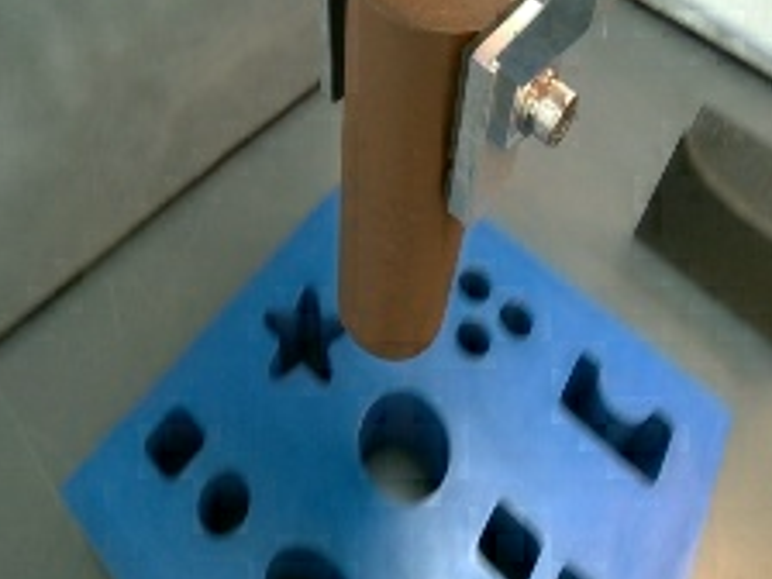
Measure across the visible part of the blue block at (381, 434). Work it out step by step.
Physical size: about 29.6 cm
Edges: (115, 434), (725, 434)
Apparent size = 725 - 115 = 610 px
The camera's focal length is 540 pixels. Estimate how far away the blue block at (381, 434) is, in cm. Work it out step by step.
Depth = focal length * physical size / apparent size = 540 * 29.6 / 610 = 26.2 cm
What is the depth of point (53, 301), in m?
0.34
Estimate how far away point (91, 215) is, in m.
0.35
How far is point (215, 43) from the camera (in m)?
0.40
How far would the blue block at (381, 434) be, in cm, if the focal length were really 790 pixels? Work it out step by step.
Depth = focal length * physical size / apparent size = 790 * 29.6 / 610 = 38.3 cm
